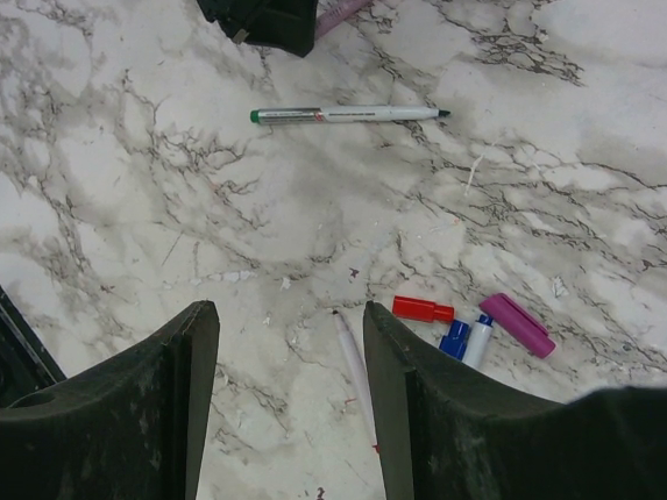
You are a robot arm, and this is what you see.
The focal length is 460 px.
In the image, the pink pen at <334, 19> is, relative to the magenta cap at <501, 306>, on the left.
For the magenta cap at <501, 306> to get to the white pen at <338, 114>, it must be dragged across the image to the left.
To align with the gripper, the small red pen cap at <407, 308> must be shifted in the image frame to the left.
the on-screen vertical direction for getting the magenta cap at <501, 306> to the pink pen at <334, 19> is up
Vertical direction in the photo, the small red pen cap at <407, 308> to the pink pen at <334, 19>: up.
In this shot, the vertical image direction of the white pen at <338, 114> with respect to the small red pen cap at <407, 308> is up.
